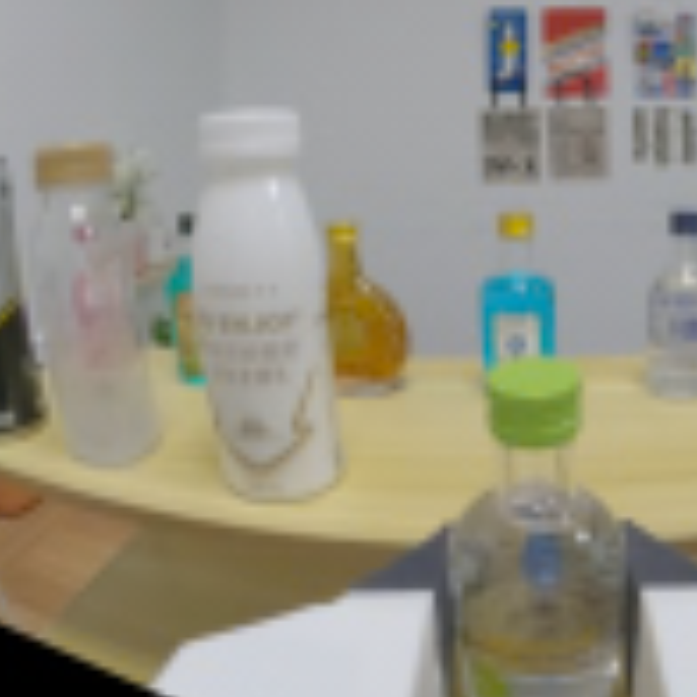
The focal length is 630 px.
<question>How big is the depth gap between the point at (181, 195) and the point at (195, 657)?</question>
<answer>1.83 m.</answer>
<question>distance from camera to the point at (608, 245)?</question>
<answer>1.85 m.</answer>
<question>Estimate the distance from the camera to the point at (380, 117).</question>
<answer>1.94 m.</answer>
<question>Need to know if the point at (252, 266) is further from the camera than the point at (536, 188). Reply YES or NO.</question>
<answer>NO.</answer>
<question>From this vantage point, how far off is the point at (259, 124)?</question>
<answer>0.21 m.</answer>
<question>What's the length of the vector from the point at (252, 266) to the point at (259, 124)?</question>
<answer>0.05 m.</answer>
